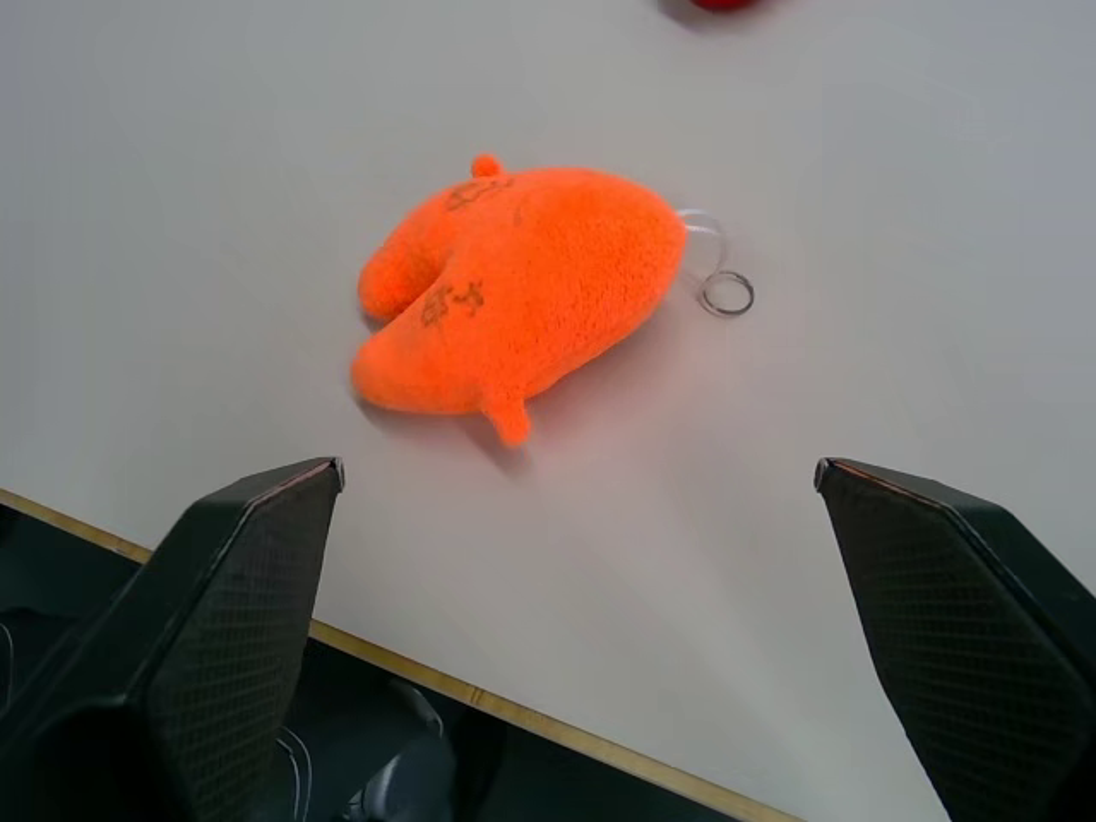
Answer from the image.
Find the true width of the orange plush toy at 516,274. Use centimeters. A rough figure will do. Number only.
10
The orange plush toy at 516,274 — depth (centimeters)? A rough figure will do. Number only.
20
